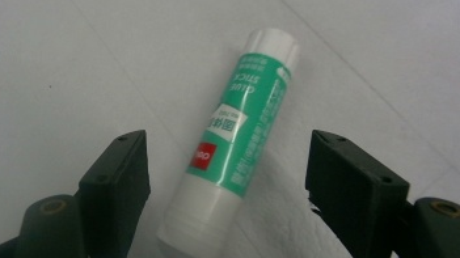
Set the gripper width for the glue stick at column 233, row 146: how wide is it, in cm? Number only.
2.3
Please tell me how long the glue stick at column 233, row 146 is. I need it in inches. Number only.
3.8
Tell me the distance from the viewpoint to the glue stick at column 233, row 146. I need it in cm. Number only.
10.7
